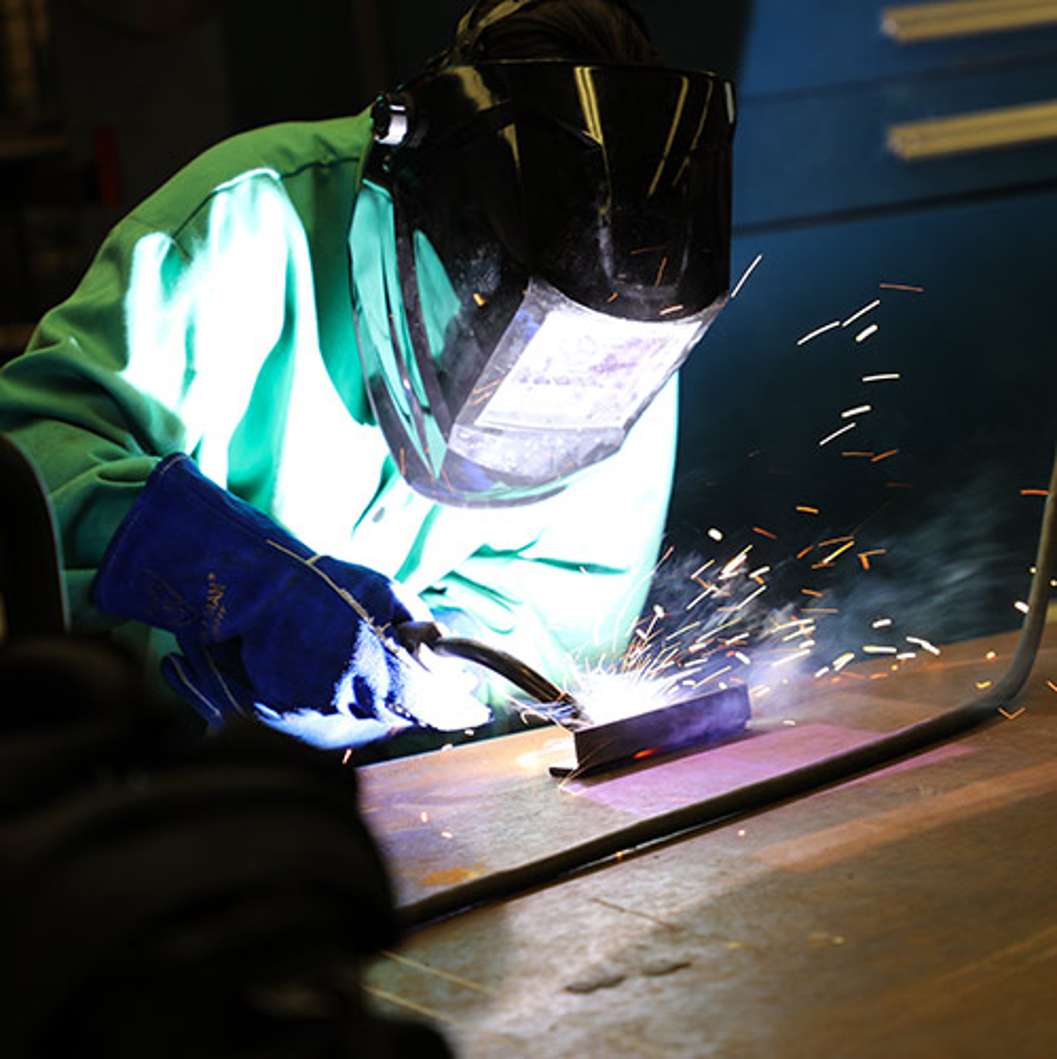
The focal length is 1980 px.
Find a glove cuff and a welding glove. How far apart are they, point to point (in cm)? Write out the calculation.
Glove cuff: at (180, 548), depth ≈ 127.1 cm
Welding glove: at (271, 620), depth ≈ 126.3 cm
Gap in the image plane ≈ 7.5 cm
Depth gap = 127.1 - 126.3 = 0.8 cm
Distance = √(gap in the image plane² + depth gap²) = √(7.5² + 0.8²) = 7.5 cm
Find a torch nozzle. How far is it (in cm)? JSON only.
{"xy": [502, 666], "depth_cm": 127.4}
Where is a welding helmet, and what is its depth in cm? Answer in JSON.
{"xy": [533, 265], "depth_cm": 125.3}
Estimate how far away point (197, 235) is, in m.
1.42
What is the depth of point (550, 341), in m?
1.28
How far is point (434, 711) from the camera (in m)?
1.29
